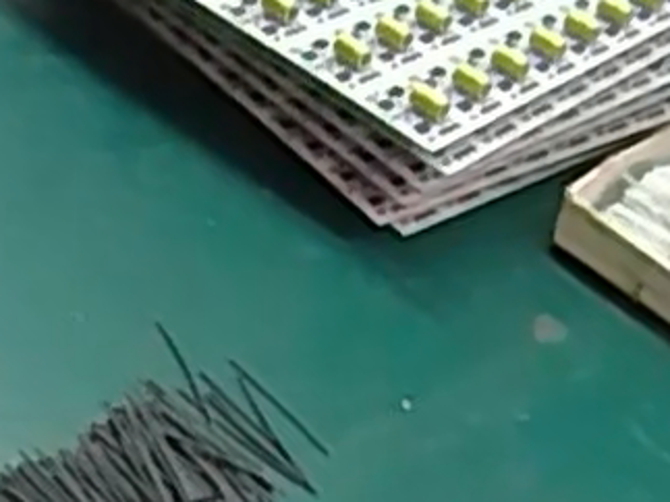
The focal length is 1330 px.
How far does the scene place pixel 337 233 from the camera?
0.450 metres

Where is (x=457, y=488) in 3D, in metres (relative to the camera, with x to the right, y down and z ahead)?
(0.034, 0.066, 0.375)

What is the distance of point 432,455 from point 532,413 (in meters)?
0.036

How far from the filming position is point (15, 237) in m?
0.423

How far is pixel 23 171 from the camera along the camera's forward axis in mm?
450

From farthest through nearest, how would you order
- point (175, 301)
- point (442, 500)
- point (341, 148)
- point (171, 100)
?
1. point (171, 100)
2. point (341, 148)
3. point (175, 301)
4. point (442, 500)

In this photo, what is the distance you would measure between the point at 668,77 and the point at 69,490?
0.951ft

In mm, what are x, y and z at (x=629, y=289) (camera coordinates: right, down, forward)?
(96, 13, 446)

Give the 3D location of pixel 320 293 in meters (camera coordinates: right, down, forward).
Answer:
(-0.005, 0.013, 0.423)

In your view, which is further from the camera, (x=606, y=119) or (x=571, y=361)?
(x=606, y=119)

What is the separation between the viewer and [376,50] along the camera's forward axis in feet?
1.481

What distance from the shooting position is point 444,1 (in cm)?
48.6

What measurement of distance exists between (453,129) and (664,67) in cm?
12.3

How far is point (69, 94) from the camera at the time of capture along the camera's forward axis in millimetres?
487

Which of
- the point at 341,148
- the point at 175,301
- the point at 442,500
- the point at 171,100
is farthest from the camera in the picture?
the point at 171,100

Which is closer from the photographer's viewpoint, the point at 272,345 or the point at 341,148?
the point at 272,345

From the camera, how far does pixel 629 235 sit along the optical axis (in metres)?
0.457

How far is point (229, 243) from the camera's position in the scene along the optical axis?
1.426 ft

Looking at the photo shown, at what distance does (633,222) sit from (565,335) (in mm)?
55

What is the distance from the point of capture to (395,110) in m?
0.433

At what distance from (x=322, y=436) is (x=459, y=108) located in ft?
0.394

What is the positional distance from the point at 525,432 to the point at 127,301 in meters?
0.126

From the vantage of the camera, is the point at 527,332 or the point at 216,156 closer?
the point at 527,332
